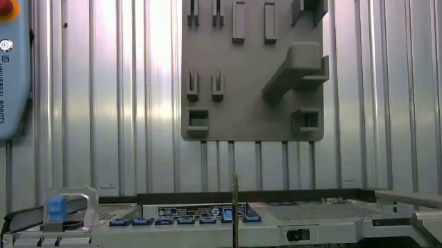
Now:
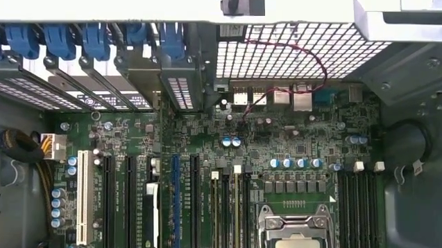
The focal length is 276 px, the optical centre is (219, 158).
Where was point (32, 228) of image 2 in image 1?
out of view
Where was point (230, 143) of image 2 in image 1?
hidden
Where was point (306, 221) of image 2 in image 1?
out of view
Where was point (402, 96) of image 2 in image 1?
hidden
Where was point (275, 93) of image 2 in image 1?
hidden
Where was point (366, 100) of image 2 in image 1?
hidden
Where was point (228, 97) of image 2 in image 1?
hidden
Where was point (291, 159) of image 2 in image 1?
out of view
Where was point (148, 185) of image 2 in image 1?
out of view
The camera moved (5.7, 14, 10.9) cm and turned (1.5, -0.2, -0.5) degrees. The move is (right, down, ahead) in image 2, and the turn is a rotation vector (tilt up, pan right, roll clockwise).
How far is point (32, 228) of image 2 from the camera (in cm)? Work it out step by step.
In image 1: out of view, so can't triangulate
Estimated depth ≈ 23.7 cm
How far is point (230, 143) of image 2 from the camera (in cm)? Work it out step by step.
In image 1: hidden, so can't triangulate
Estimated depth ≈ 26.1 cm
